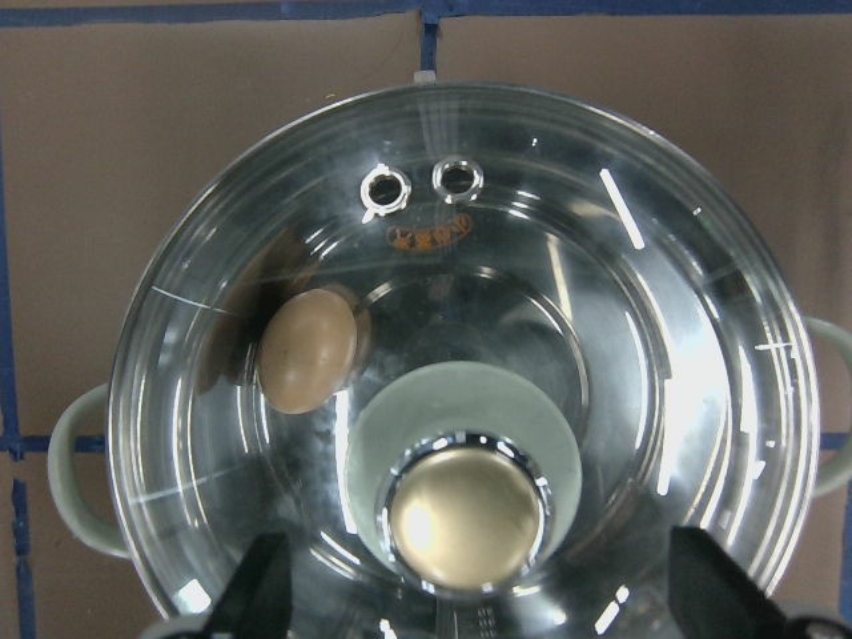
For the fingers to line up with the knob located at (467,517), the hand should shift 3mm left.
